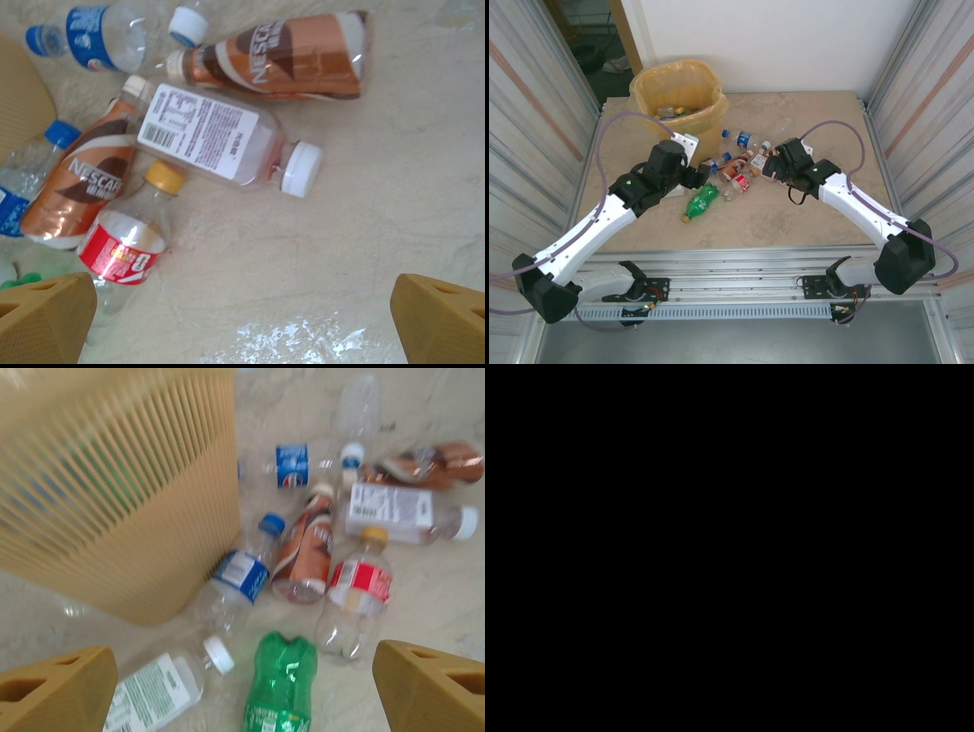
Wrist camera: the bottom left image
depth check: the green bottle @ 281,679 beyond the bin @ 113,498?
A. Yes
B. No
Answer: A.
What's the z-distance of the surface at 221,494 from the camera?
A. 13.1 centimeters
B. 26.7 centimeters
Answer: B.
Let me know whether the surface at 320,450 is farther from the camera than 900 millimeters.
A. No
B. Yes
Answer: A.
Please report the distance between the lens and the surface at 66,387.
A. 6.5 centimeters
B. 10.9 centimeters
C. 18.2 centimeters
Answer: B.
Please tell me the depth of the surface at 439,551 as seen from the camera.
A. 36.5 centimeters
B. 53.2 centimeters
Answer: A.
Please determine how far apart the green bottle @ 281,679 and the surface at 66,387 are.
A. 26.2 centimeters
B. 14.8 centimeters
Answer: A.
